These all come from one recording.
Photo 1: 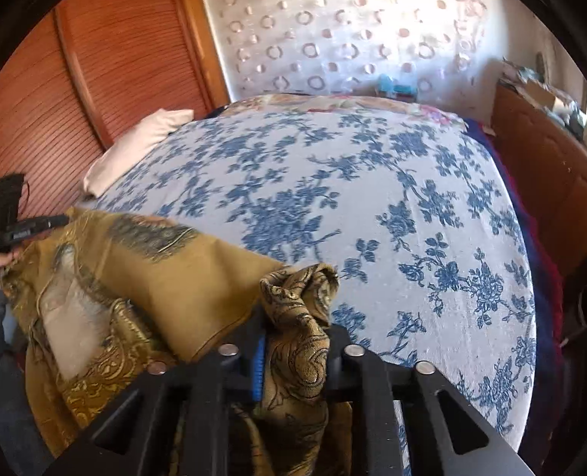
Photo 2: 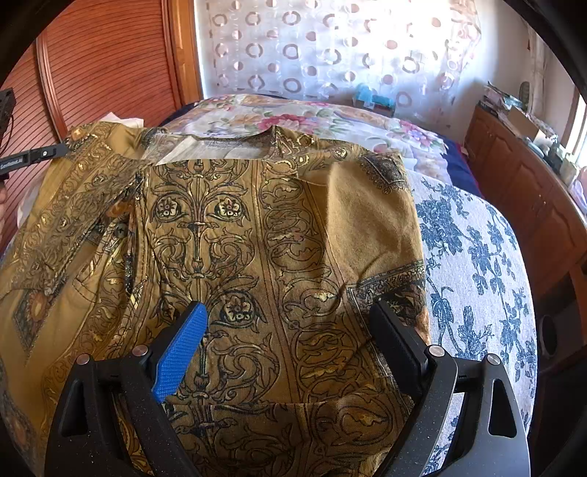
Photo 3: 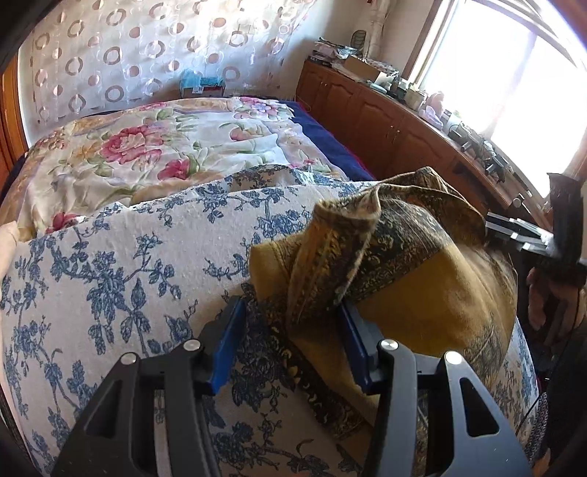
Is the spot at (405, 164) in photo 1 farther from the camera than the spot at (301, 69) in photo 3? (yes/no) no
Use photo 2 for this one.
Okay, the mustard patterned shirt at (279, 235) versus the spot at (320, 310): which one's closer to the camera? the spot at (320, 310)
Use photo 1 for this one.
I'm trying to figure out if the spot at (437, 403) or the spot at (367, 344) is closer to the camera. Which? the spot at (437, 403)
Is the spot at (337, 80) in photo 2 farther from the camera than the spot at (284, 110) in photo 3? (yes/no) yes
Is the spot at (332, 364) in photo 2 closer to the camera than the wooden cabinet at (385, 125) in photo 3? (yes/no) yes
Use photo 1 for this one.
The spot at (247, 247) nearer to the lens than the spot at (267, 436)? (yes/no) no
